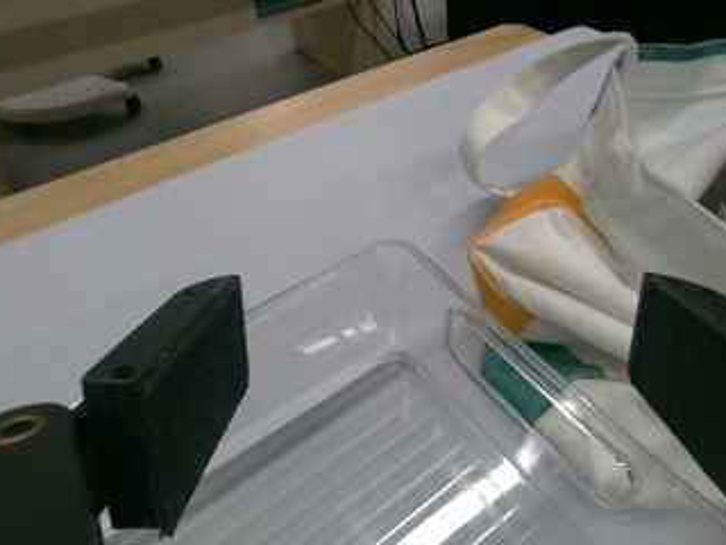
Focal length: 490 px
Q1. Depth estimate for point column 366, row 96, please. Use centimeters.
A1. About 49.0 cm

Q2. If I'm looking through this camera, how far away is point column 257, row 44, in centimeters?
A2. About 210.0 cm

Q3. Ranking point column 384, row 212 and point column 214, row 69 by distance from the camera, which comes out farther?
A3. Point column 214, row 69

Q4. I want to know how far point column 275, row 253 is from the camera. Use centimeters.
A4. About 31.3 cm

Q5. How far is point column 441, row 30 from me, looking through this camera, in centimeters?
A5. About 177.4 cm

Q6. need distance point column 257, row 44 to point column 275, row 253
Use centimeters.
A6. About 206.2 cm

